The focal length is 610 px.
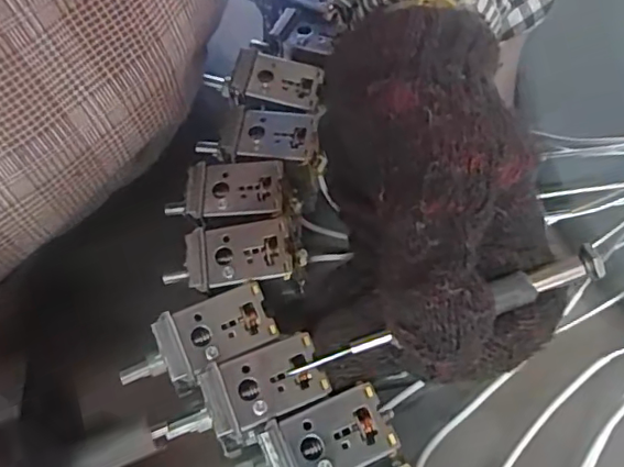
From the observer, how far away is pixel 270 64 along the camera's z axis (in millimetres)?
265

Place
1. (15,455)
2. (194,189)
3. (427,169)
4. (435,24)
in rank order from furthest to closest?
(194,189), (435,24), (427,169), (15,455)

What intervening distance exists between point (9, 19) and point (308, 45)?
13.6 centimetres

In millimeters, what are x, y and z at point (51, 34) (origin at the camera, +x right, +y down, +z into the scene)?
(-80, -61, 182)

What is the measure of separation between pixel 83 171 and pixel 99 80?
0.032 m

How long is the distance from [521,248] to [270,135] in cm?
10.8

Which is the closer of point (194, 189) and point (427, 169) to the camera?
point (427, 169)

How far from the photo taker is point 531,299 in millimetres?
187

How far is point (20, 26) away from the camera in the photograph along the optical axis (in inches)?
6.91

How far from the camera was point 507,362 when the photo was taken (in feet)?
0.615

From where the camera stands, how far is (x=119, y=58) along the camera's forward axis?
199 mm

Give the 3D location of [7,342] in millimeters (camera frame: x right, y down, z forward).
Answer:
(-133, 47, 266)

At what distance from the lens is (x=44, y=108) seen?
19.0 centimetres

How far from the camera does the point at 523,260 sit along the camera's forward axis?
0.192m

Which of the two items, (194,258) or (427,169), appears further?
(194,258)

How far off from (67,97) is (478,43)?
0.456 ft

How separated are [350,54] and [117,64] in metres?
0.083

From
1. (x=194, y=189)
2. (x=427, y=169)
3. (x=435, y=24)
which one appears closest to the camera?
(x=427, y=169)

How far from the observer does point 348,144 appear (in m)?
0.222

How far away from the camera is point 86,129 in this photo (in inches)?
7.91

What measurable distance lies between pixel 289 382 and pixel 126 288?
0.519 ft

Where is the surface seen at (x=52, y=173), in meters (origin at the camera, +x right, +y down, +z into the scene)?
(-0.086, -0.020, 0.200)
